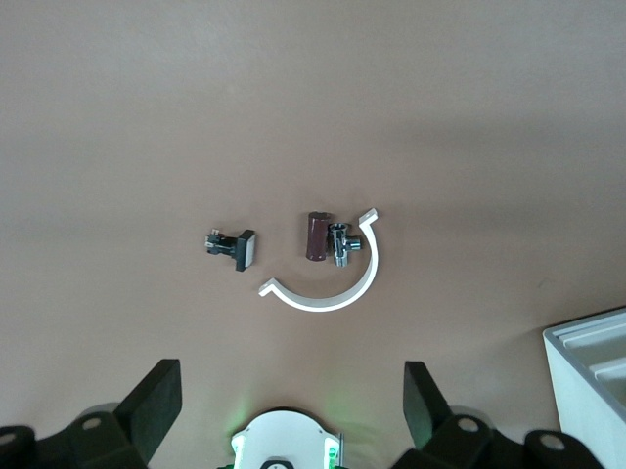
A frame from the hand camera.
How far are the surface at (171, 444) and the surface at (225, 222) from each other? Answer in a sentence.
As the crow flies, the surface at (171, 444) to the surface at (225, 222) is 45.5 cm.

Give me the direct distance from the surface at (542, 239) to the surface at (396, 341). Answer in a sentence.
Measured point to point, the surface at (542, 239) and the surface at (396, 341) are 25.4 cm apart.

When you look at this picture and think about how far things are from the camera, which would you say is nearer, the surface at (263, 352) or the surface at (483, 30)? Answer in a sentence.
Of the surface at (263, 352) and the surface at (483, 30), the one in front from the camera's view is the surface at (483, 30).

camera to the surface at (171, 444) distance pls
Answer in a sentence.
The camera is separated from the surface at (171, 444) by 68.7 cm.

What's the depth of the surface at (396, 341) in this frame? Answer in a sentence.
Judging by eye, the surface at (396, 341) is 58.7 cm from the camera.

